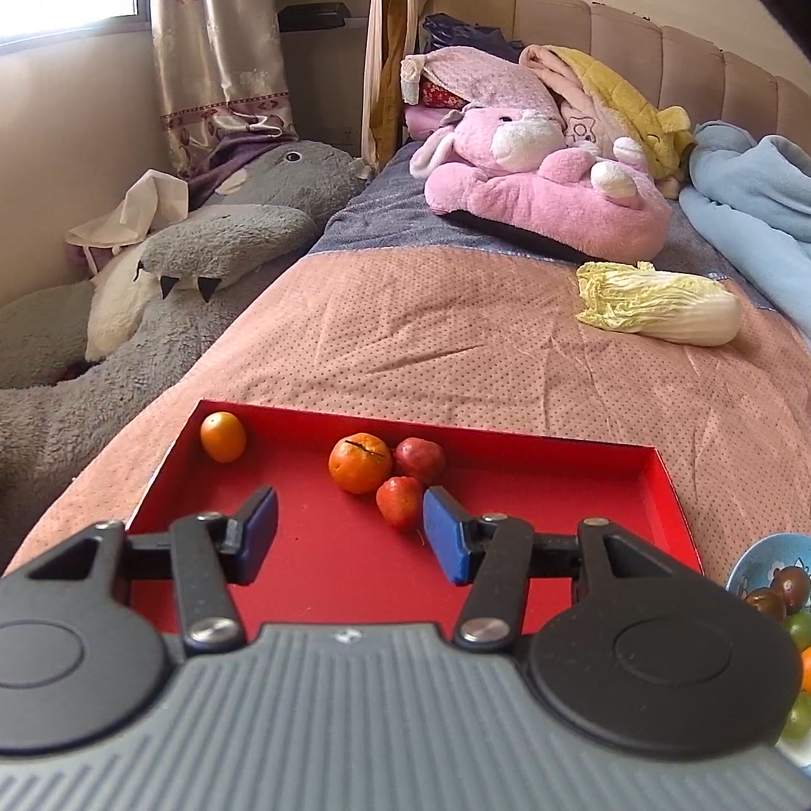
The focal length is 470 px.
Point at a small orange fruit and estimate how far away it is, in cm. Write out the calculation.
Position in the image: (359, 460)
Edge pixels: (346, 491), (374, 436)
Size in pixels = sqrt((374 - 346)^2 + (491 - 436)^2) = 62 px
Actual size ≈ 3.8 cm
Distance from the camera = focal length * actual size / size in pixels = 470 * 3.8 / 62 = 28.8 cm
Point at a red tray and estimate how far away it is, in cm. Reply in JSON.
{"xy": [337, 564], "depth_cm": 25.1}
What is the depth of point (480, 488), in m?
0.30
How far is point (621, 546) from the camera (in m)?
0.08
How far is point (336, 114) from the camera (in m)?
1.73
